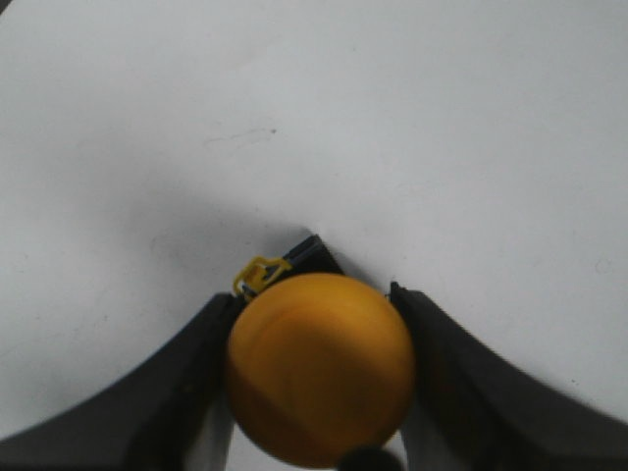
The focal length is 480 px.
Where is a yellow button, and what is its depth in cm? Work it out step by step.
Position in the image: (320, 367)
Opposite edges: (226, 370), (414, 370)
Apparent size = 414 − 226 = 188 px
Actual size ≈ 3.8 cm
Distance = focal length × actual size ÷ apparent size = 480 × 3.8 ÷ 188 = 9.7 cm
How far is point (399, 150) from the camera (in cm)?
17.5
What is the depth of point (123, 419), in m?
0.07
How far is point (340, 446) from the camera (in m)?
0.09
